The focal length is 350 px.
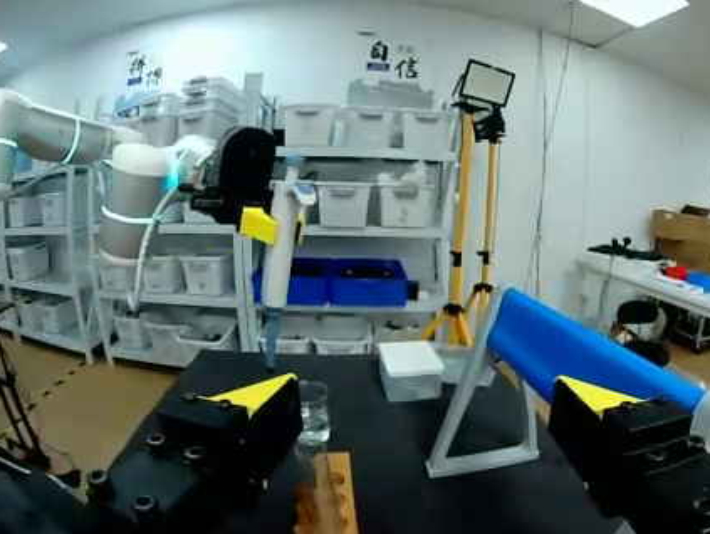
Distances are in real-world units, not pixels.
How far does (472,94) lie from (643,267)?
143.8cm

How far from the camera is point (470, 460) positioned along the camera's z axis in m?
0.42

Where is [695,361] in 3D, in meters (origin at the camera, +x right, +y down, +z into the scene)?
(2.613, 0.811, 1.739)

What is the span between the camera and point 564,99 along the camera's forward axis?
2.23 m

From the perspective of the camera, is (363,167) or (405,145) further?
(363,167)

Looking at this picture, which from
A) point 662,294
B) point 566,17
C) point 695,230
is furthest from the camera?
point 695,230

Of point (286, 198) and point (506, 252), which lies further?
point (506, 252)

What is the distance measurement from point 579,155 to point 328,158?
6.455ft

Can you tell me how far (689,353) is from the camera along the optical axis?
1.90 metres

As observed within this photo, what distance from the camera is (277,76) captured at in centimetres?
222.3

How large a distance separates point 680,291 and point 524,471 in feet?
5.31

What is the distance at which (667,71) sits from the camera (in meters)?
2.00

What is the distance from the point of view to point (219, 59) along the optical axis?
7.181 ft

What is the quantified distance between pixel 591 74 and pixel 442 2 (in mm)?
1423

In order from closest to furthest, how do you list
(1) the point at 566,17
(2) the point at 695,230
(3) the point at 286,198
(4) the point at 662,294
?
1. (3) the point at 286,198
2. (4) the point at 662,294
3. (1) the point at 566,17
4. (2) the point at 695,230

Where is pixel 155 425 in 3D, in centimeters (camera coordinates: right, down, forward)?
(-35.5, 26.4, 49.2)

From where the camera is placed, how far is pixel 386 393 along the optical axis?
625 millimetres

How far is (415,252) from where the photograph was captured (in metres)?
2.44

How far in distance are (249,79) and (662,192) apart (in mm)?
3566

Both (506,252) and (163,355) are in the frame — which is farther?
(506,252)

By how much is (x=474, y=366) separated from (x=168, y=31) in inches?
124.80

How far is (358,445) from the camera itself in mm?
490

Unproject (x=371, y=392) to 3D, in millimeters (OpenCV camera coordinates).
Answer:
(25, 237, 647)
